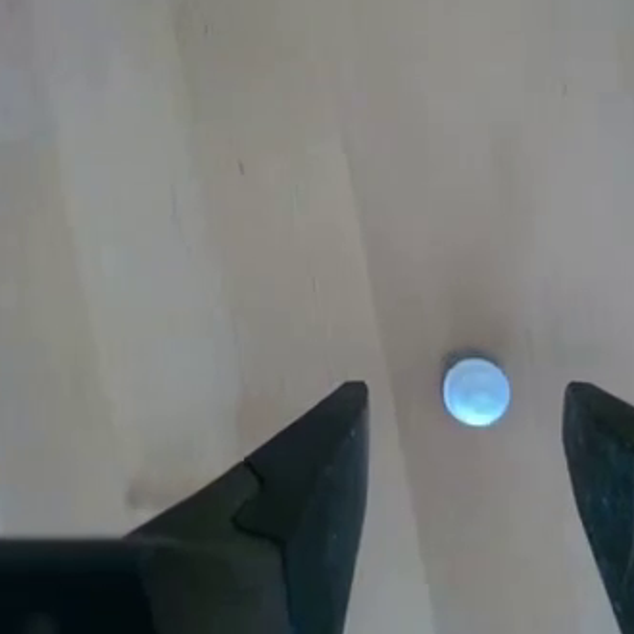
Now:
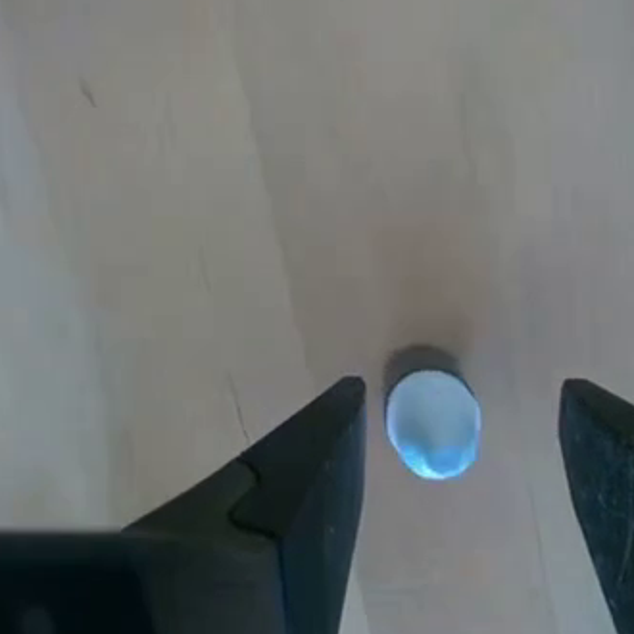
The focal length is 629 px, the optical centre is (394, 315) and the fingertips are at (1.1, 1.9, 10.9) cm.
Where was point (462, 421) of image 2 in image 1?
[496, 387]
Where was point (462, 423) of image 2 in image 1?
[496, 388]
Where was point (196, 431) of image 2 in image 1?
[299, 403]
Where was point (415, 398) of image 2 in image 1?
[464, 371]
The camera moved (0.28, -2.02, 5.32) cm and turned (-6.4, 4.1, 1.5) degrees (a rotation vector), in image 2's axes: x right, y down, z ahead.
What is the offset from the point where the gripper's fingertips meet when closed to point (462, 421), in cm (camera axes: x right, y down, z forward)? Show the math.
Same point in image 1: (496, 387)
Lens distortion: small
Without the rotation = (496, 387) rotated by (6.4, -4.1, -1.5) degrees = (451, 314)
Disparity in y = 314 − 421 = -107 px
Pixels from centre = 314 − 315 = -1 px
Depth = (focal length × move down − pixels from centre × move ahead) ÷ disparity = (629 × (-2.02) − (-1) × 5.32) ÷ (-107) = (-1270.58 − (-5.32)) ÷ (-107) = -1265.26 ÷ (-107) = 11.8 cm
Right of the camera = (x − centre x) × depth ÷ focal length = (462 − 394) × 11.8 ÷ 629 = 1.3 cm
Down from the camera = (y − centre y) × depth ÷ focal length = (421 − 315) × 11.8 ÷ 629 = 2.0 cm
From the fingertips = (right, down, depth) − fingertips = (1.3, 2.0, 11.8) − (1.1, 1.9, 10.9) = (0.2, 0.1, 0.9) cm
Would the fingertips close on that exact spot? maybe
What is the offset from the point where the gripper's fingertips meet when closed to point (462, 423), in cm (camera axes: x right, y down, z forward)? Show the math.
Same point in image 1: (496, 388)
Lens distortion: small
Without the rotation = (496, 388) rotated by (6.4, -4.1, -1.5) degrees = (451, 315)
Disparity in y = 315 − 423 = -108 px
Pixels from centre = 315 − 315 = 0 px
Depth = (focal length × move down − pixels from centre × move ahead) ÷ disparity = (629 × (-2.02) − 0 × 5.32) ÷ (-108) = (-1270.58 − 0) ÷ (-108) = -1270.58 ÷ (-108) = 11.8 cm
Right of the camera = (x − centre x) × depth ÷ focal length = (462 − 394) × 11.8 ÷ 629 = 1.3 cm
Down from the camera = (y − centre y) × depth ÷ focal length = (423 − 315) × 11.8 ÷ 629 = 2.0 cm
From the fingertips = (right, down, depth) − fingertips = (1.3, 2.0, 11.8) − (1.1, 1.9, 10.9) = (0.2, 0.1, 0.9) cm
Would the fingertips close on that exact spot? maybe
